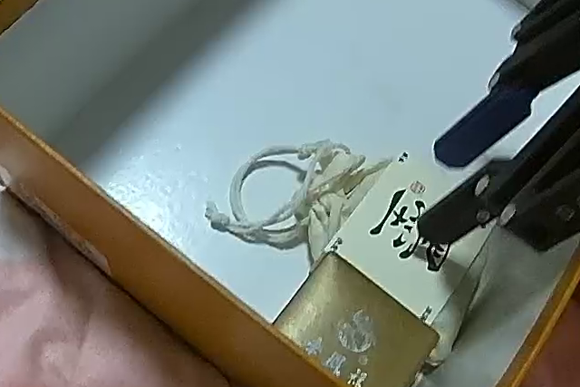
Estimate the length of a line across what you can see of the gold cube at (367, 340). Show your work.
Real size ≈ 5.8 cm
Edges: (300, 288), (415, 378)
Size in the image = √((415 - 300)² + (378 - 288)²) = 146 px
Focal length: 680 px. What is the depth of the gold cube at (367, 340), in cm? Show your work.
Distance = focal length × real size / size in the image = 680 × 5.8 / 146 = 27.0 cm
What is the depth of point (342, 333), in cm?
25.5
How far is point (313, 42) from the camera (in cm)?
34.5
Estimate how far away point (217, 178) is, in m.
0.316
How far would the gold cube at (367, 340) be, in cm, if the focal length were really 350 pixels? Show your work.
Distance = focal length × real size / size in the image = 350 × 5.8 / 146 = 13.9 cm
